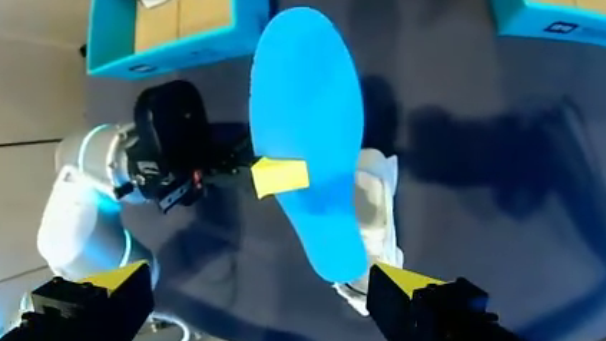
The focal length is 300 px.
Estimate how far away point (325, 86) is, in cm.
20.3
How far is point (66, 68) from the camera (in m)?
1.55
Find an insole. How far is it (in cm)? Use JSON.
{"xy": [310, 128], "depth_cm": 21.5}
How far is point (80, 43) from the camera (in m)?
1.62
